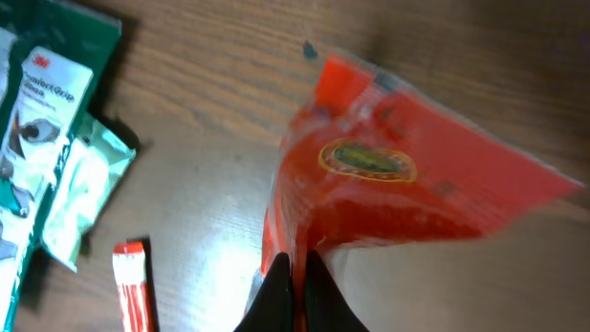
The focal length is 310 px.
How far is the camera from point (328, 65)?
248 mm

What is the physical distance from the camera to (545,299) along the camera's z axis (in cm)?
24.4

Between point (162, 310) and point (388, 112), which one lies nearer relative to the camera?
point (388, 112)

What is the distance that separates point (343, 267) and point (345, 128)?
0.115 metres

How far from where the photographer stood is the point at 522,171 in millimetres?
238

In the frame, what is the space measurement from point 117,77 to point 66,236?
143mm

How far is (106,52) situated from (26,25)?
0.272ft

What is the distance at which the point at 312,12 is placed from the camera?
246 millimetres

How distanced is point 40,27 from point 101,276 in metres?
0.222

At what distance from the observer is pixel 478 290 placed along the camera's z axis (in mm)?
249

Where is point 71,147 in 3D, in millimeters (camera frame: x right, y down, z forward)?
(-180, -15, 245)

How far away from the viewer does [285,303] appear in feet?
0.212

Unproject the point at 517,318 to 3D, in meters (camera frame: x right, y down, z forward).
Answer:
(0.177, 0.121, 0.247)

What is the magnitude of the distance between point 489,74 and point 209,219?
0.252 m

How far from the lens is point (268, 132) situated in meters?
0.257

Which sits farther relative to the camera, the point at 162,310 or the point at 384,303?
the point at 162,310

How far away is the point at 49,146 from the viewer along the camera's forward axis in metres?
0.240

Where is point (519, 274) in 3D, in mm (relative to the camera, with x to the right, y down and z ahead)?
(177, 85, 244)

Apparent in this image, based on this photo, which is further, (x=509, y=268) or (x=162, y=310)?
(x=162, y=310)

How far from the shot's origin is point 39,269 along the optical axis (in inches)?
11.44

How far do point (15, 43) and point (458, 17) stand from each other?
0.358 m
